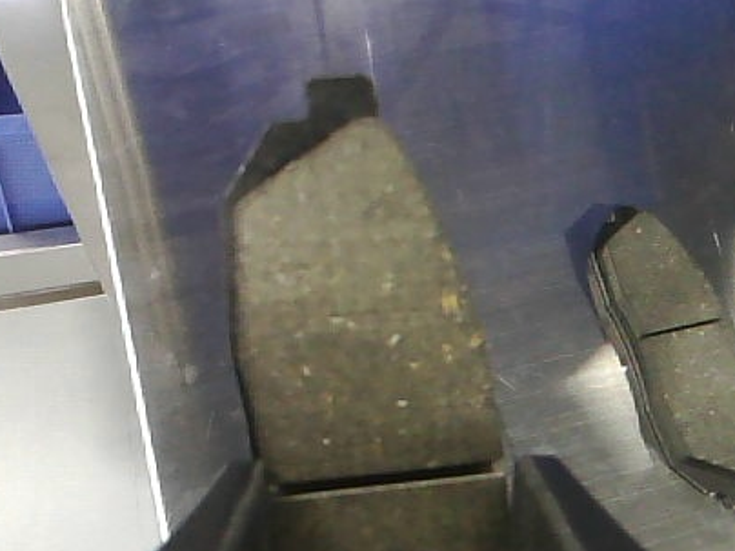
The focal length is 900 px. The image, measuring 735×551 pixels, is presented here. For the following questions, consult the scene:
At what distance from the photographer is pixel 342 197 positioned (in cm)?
11.9

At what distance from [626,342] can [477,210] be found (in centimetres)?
7.4

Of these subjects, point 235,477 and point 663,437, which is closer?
point 235,477

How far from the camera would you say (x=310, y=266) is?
0.381 ft

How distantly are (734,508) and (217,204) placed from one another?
0.21 meters

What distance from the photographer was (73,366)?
1.08m

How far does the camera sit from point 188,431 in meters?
0.29

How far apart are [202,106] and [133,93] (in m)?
0.03

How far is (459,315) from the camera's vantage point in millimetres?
115

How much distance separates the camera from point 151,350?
1.011 feet

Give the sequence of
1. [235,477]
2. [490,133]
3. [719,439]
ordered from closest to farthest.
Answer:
[235,477]
[719,439]
[490,133]

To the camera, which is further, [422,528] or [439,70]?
[439,70]

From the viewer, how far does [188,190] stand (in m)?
0.34

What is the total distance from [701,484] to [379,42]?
209 mm

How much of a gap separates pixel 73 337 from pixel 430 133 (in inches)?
33.40

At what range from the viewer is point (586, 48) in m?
0.37

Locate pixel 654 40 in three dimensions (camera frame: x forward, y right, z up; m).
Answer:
(0.372, 0.119, 0.097)

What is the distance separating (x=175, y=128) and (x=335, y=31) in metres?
0.08

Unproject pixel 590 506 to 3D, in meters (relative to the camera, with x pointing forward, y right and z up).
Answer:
(0.101, 0.025, -0.026)

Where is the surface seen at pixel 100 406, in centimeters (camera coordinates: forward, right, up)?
(105.2, -31.0, -15.3)

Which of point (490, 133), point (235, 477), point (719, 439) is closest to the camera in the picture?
point (235, 477)

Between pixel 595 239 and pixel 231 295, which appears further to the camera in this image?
pixel 595 239

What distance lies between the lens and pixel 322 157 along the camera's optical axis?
4.76 inches
